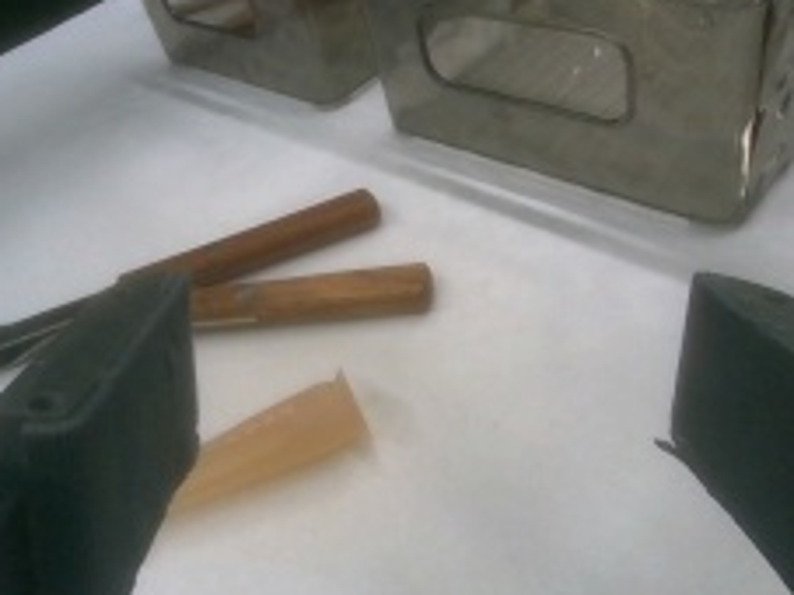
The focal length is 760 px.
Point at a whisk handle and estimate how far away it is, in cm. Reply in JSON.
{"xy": [285, 442], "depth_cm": 20.5}
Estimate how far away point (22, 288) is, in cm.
30.6
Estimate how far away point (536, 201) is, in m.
0.270
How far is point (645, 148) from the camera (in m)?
0.235
